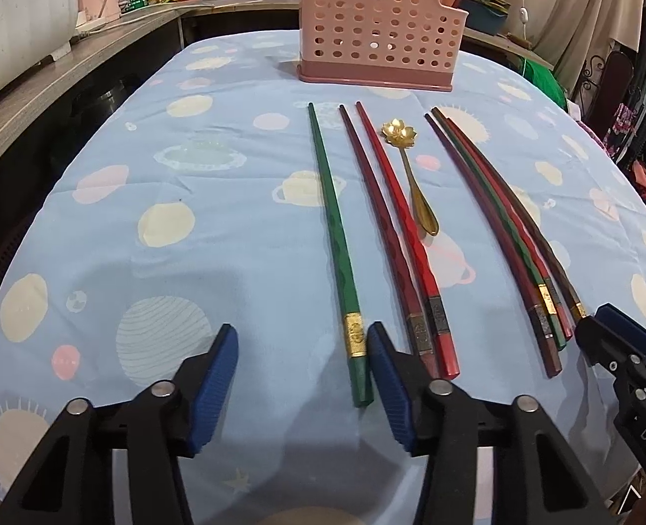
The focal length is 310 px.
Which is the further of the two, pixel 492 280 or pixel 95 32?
pixel 95 32

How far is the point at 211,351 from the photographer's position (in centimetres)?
9.7

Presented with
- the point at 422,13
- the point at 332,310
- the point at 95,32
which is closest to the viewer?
the point at 332,310

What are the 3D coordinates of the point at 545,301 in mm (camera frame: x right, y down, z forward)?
(126, 23, 139)

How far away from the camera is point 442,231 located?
6.68 inches

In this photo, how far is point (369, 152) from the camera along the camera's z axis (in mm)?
210

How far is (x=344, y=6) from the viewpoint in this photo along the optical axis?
218mm

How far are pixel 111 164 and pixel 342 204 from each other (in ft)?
0.59

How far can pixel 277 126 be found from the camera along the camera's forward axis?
22.2cm

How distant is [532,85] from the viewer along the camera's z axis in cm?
43.6

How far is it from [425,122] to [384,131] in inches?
2.23

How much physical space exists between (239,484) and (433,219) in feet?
0.54

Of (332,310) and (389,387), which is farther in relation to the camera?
(332,310)

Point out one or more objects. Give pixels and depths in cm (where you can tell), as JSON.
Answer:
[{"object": "blue planet-print tablecloth", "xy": [139, 163], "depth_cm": 19.0}, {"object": "wooden counter", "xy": [50, 89]}, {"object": "green chopstick", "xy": [338, 244], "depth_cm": 15.7}, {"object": "gold flower spoon", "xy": [409, 163], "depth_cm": 20.6}]

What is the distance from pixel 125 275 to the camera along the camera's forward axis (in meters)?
0.14

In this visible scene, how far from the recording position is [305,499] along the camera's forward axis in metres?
0.09

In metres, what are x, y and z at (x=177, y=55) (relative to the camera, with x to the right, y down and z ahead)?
(-0.226, -0.329, 0.366)

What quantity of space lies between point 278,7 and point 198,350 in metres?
0.76
